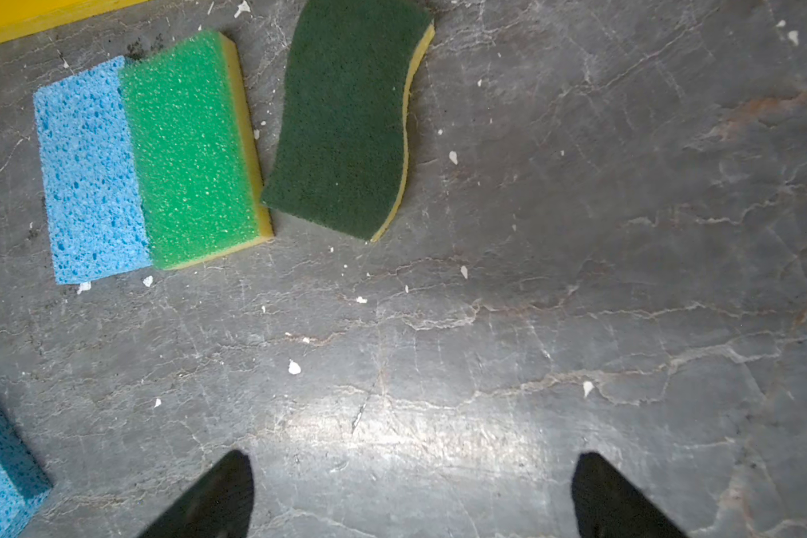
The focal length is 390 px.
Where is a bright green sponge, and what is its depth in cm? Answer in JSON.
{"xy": [196, 158], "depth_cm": 21.5}
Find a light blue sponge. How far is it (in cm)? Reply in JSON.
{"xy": [89, 175], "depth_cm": 23.9}
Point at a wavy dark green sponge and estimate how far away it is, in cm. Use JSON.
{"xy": [364, 35], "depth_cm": 19.0}
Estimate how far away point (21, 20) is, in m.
0.257
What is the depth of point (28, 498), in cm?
24.7
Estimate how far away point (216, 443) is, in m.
0.233
